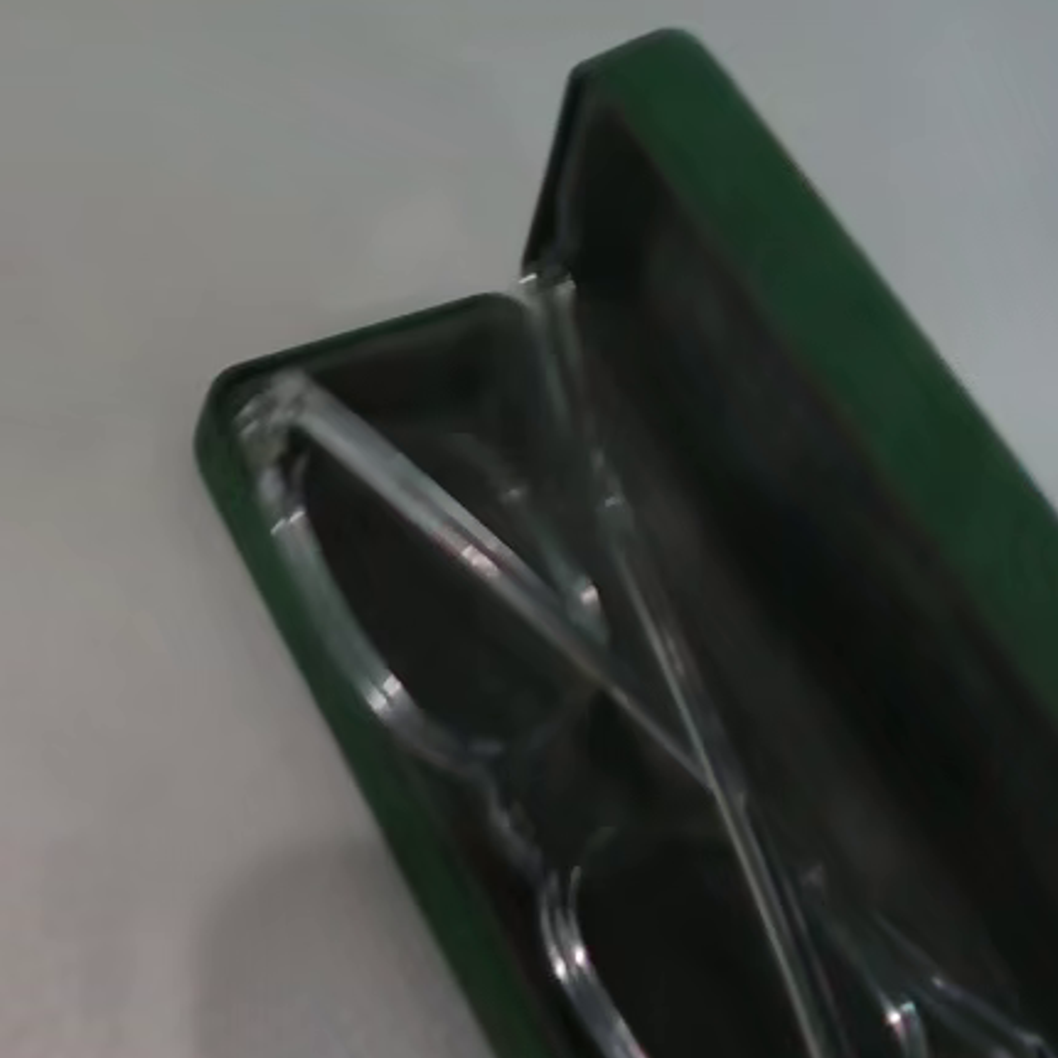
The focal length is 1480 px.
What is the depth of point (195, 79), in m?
0.287
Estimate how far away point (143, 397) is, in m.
0.247
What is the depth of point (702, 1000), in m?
0.209
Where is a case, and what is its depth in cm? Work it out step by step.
Position in the image: (803, 205)
Endpoints: (367, 801), (1021, 470)
Size in the image = sqrt((1021 - 367)**2 + (801 - 470)**2) = 733 px
Real size ~ 9.8 cm
Distance from the camera = focal length * real size / size in the image = 1480 * 9.8 / 733 = 19.8 cm
